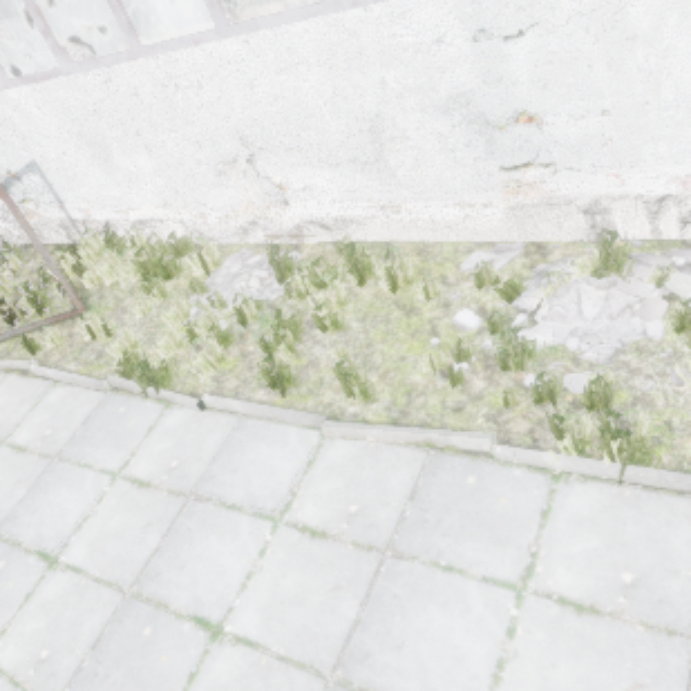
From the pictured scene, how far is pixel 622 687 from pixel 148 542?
12.5 feet

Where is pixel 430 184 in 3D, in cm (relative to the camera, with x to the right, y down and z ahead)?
(84, -171, 772)

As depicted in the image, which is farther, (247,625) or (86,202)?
(86,202)

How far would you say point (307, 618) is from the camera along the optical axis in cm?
531

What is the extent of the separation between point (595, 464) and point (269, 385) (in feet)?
10.2

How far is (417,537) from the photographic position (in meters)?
5.56

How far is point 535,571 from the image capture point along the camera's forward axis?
512 cm

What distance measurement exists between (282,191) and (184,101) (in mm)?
1570

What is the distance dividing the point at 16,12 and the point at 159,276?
642 centimetres

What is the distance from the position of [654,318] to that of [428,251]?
254cm

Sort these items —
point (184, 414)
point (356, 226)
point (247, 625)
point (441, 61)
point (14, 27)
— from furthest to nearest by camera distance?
point (14, 27) > point (356, 226) > point (184, 414) > point (441, 61) > point (247, 625)

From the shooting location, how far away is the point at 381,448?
6291mm

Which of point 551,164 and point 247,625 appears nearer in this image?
point 247,625

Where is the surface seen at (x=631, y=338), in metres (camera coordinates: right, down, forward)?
(2.33, -0.06, 6.37)

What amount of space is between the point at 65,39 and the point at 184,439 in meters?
9.54

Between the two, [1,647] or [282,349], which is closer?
[1,647]

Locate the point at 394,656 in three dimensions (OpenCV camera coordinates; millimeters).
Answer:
(292, 2079, 4939)

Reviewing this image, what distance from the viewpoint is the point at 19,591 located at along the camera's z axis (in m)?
6.27

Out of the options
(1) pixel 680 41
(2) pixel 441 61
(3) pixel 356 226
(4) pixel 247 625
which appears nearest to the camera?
(4) pixel 247 625

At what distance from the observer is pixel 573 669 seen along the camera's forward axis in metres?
4.58

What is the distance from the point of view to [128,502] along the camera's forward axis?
6694 millimetres

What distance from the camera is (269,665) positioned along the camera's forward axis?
512 centimetres

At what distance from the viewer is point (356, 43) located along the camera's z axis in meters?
6.86
